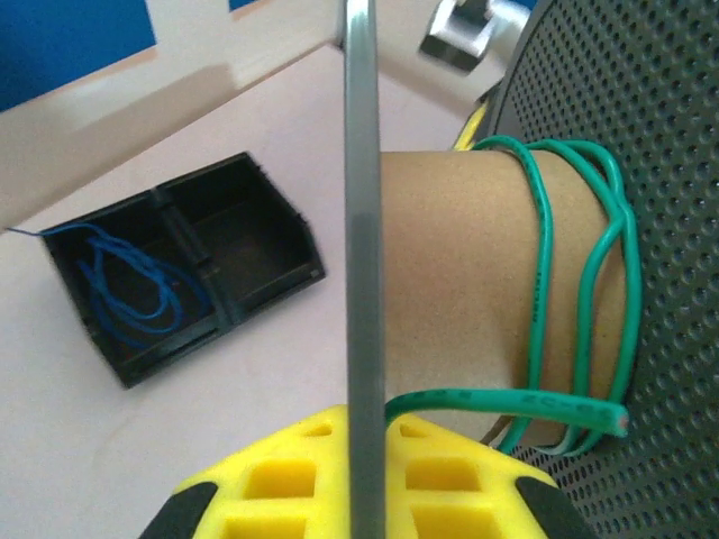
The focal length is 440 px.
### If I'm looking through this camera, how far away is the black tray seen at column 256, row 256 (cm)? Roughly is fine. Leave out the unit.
55

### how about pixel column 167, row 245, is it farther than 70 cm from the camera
No

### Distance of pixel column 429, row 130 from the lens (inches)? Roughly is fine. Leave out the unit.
29

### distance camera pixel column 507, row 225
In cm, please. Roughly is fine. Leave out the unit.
10

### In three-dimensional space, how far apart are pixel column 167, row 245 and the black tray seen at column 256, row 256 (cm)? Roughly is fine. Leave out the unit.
11

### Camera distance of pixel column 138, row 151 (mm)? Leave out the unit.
628

